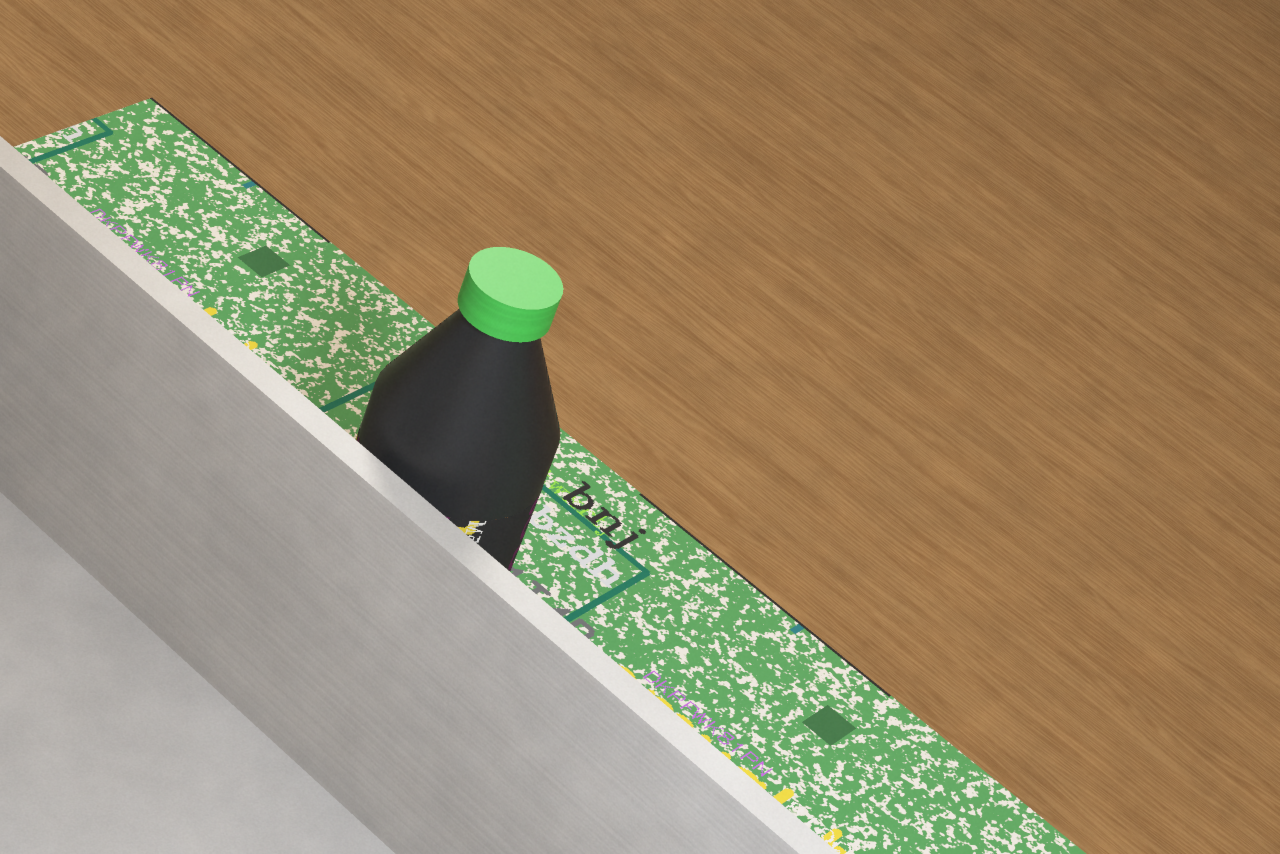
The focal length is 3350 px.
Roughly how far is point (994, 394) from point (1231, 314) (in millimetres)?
338

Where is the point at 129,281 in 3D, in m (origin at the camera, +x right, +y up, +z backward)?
(-0.162, 0.046, -1.065)

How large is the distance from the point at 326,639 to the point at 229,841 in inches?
2.77

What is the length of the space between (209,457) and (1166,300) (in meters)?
2.146

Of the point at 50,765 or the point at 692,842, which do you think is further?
the point at 50,765

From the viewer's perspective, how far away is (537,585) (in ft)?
3.932

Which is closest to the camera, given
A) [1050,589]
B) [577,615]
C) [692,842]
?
[692,842]

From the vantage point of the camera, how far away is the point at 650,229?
9.657 ft

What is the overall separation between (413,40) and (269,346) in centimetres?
183.3

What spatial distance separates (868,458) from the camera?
2.785m

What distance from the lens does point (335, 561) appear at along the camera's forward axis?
1045 mm

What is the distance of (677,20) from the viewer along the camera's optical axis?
10.595ft

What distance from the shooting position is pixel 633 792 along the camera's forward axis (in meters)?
0.993

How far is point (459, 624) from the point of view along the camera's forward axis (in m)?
1.018

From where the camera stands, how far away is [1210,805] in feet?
8.464

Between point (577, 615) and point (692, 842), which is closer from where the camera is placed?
point (692, 842)

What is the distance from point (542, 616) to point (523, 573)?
200 mm

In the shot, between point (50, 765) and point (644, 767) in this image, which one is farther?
point (50, 765)

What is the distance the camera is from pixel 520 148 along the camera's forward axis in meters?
2.978

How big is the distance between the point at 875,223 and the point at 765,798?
2120mm

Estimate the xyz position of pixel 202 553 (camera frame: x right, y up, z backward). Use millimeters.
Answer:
(-142, -41, -1086)

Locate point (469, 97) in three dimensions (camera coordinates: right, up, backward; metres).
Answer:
(-0.153, 0.297, -3.015)

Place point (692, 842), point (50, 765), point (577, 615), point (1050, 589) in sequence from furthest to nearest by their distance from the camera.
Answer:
point (1050, 589) > point (577, 615) > point (50, 765) > point (692, 842)
